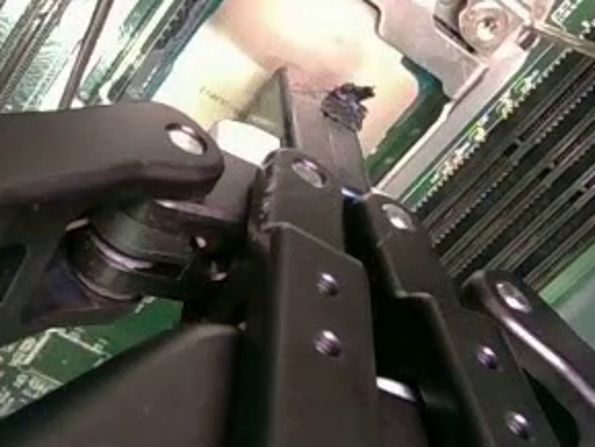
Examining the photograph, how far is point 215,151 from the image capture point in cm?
11.4

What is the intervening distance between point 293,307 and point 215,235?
30 mm

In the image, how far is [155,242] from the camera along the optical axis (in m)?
0.108

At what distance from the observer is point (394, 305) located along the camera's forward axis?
107 millimetres

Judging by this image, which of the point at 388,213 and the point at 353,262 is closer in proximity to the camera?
the point at 353,262

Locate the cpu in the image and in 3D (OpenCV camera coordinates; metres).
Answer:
(252, 60), at (-0.009, -0.031, 0.154)

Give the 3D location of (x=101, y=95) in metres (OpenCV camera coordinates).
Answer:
(-0.039, -0.026, 0.160)

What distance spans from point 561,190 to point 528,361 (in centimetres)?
8.0

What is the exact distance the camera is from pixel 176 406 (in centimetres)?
7.5

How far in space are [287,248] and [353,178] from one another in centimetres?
4.3

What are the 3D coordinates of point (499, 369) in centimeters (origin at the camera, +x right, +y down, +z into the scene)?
(2.3, 1.7, 9.6)

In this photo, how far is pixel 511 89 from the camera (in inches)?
6.73

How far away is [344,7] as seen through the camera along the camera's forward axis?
150mm

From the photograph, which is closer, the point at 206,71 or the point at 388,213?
the point at 388,213

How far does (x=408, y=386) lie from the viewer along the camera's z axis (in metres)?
0.098

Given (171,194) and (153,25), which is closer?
(171,194)

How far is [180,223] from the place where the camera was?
0.109 m

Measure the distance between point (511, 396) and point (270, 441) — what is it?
0.036 m
